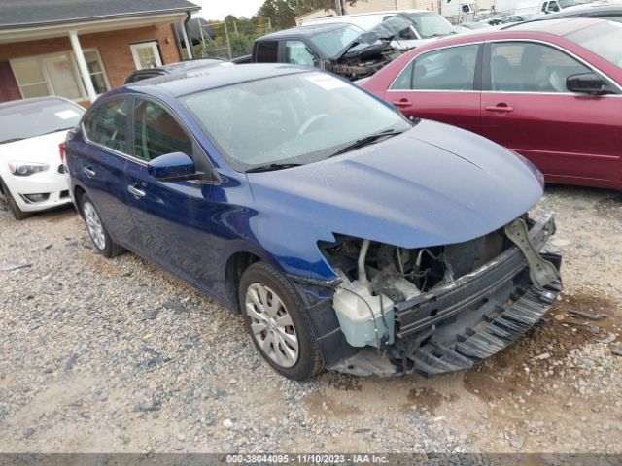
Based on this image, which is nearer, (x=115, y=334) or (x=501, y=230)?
(x=501, y=230)

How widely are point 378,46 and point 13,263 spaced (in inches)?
224

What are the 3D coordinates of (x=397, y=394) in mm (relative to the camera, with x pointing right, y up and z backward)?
(456, -859, -2676)

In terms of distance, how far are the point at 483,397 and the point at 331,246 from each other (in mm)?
1095

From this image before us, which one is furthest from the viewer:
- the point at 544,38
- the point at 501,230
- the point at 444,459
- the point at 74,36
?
the point at 74,36

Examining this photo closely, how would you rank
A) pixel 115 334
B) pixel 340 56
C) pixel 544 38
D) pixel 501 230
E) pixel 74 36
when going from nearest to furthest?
1. pixel 501 230
2. pixel 115 334
3. pixel 544 38
4. pixel 340 56
5. pixel 74 36

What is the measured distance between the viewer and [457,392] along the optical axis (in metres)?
2.62

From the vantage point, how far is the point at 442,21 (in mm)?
9758

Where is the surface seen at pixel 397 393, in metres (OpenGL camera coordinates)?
(0.46, -0.86, -2.68)

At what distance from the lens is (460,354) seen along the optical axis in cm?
243

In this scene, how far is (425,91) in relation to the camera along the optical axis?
5246mm

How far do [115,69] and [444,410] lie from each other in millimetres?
15857

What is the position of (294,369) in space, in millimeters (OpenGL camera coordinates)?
(-88, -748, -2762)

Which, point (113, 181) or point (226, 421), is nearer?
point (226, 421)

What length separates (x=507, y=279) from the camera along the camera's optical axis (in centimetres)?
261

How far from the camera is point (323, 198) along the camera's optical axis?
2512 millimetres

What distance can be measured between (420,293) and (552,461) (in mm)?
898

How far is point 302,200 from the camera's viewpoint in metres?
2.54

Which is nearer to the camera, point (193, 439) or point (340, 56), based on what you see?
point (193, 439)

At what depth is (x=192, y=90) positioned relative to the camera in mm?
3383

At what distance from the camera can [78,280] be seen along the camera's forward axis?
15.3ft

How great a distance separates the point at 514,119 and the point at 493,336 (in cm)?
270

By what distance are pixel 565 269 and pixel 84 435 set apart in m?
3.24
